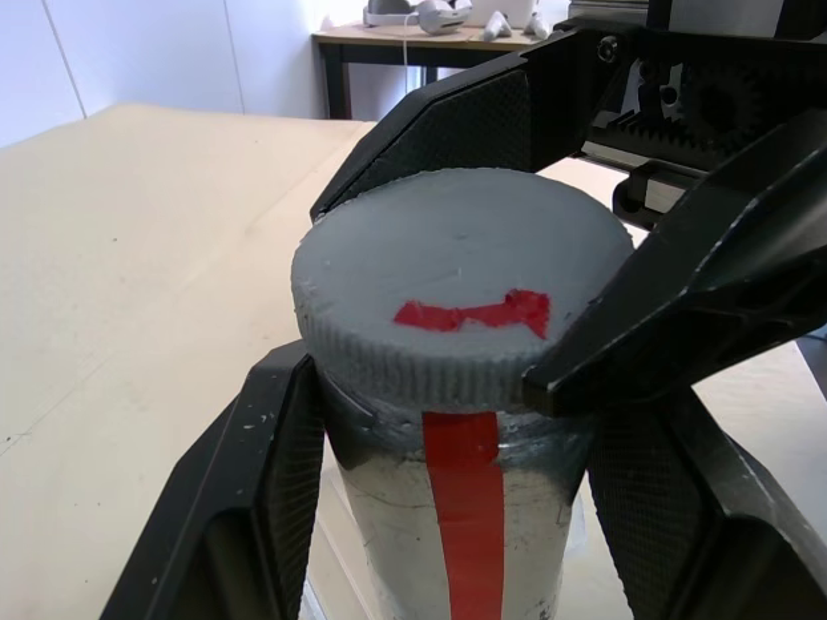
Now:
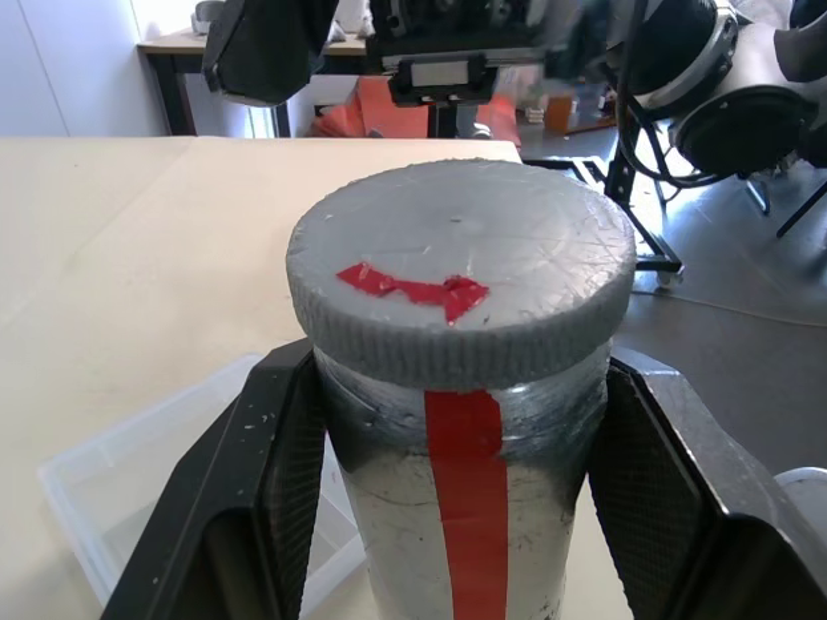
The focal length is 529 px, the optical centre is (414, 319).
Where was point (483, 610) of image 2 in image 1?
on the gripper
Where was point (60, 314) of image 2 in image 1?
[235, 275]
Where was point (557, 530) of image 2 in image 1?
on the gripper
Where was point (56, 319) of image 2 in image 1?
[231, 280]
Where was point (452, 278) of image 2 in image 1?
moved
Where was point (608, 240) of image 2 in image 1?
moved
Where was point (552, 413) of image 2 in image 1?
on the gripper
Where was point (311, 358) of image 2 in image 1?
on the gripper
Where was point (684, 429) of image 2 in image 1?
on the gripper
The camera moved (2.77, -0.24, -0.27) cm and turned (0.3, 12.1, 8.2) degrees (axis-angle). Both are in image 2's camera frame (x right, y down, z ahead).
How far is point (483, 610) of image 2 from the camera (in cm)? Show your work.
In image 1: it moves with the camera, so can't triangulate
Estimated depth ≈ 8.6 cm
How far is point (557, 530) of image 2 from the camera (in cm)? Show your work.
In image 1: it moves with the camera, so can't triangulate
Estimated depth ≈ 8.2 cm
